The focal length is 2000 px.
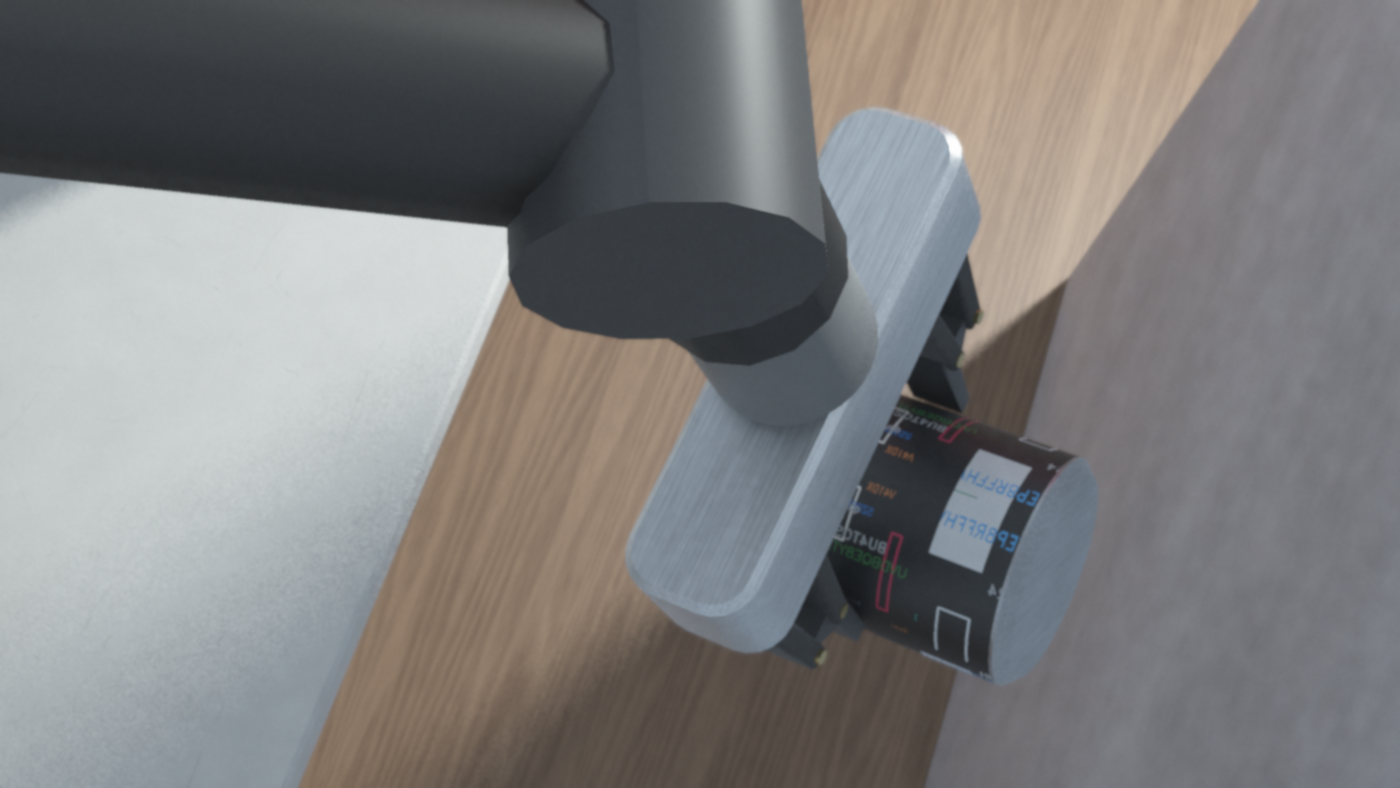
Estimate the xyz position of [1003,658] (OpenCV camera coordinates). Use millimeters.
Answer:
(90, 78, 593)

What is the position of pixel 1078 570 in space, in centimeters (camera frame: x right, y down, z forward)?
(12.0, 5.6, 63.6)

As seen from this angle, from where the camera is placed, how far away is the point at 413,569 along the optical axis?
1.414 meters

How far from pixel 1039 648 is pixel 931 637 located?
0.142ft

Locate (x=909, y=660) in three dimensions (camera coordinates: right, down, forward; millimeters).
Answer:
(150, 191, 1435)

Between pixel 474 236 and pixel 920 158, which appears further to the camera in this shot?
pixel 474 236

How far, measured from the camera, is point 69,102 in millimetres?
348

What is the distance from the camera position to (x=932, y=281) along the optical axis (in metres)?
0.536

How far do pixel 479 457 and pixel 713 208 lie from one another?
42.95 inches

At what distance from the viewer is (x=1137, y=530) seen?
1041mm

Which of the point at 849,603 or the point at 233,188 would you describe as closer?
the point at 233,188

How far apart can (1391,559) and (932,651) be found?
17.2 centimetres

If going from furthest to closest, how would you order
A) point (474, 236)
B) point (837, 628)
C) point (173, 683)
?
point (474, 236) → point (173, 683) → point (837, 628)

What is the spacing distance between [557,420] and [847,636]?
87.6cm

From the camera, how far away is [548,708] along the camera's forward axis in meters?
1.388

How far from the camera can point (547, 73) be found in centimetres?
37.9

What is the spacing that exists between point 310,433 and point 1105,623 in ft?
1.542

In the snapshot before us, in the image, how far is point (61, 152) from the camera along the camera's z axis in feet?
1.166

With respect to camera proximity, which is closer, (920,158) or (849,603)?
(920,158)

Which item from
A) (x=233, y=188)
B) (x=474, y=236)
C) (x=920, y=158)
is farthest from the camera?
(x=474, y=236)

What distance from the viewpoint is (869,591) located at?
0.603 m

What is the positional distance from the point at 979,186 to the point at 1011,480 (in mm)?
1028

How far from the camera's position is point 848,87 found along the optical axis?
161.2 cm
